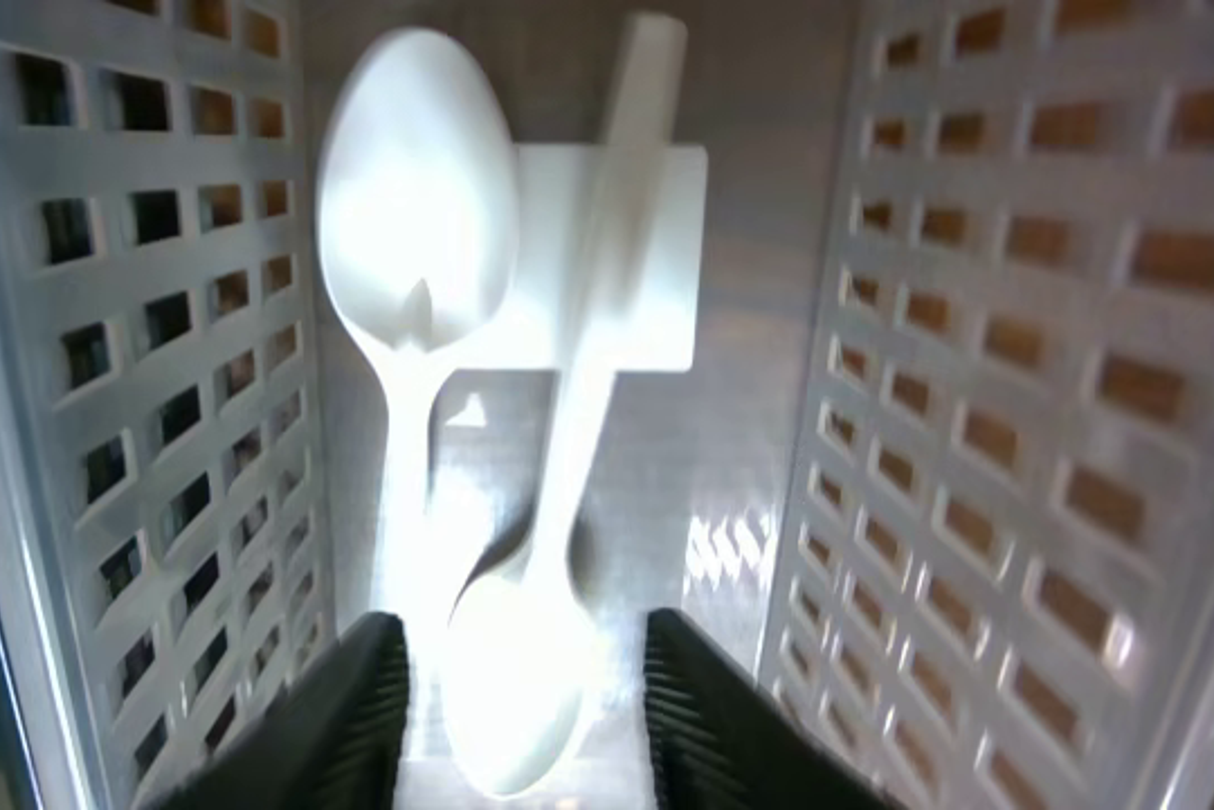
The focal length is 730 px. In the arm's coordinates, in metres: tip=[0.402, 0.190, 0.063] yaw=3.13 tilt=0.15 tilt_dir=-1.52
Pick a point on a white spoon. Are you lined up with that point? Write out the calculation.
White spoon: pixel (417, 217)
Spot straight below the gripper: (517, 467)
Gap right in the image ≈ -0.019 m
Gap up in the image ≈ 0.056 m
Image right, in the arm's axes = (cos(yaw), sin(yaw)) = (cos(3.13), sin(3.13)) = (-1.000, 0.012)
Image up, in the arm's axes = (-sin(yaw), cos(yaw)) = (-0.012, -1.000)
Move = gap right × image right + gap up × image up = -0.019 × (-1.000, 0.012) + 0.056 × (-0.012, -1.000) = (0.018, -0.056) m
New position = tip + move = (0.402, 0.190) + (0.018, -0.056) = (0.420, 0.134) m
Length of the move = √(0.018² + (-0.056)²) = 0.059 m
Lined up (within 0.02 m)? 0.059 ≥ 0.02, so no
